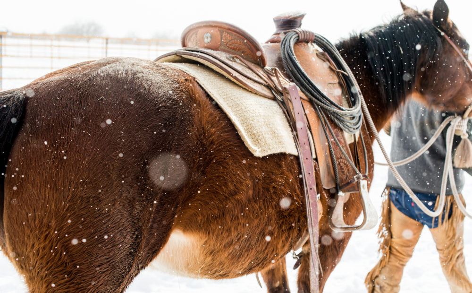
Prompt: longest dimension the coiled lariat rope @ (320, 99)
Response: 0.54 metres

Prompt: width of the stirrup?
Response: 0.14 metres

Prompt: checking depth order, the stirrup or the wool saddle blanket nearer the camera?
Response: the wool saddle blanket

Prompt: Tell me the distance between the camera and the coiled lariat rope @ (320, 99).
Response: 1.50 metres

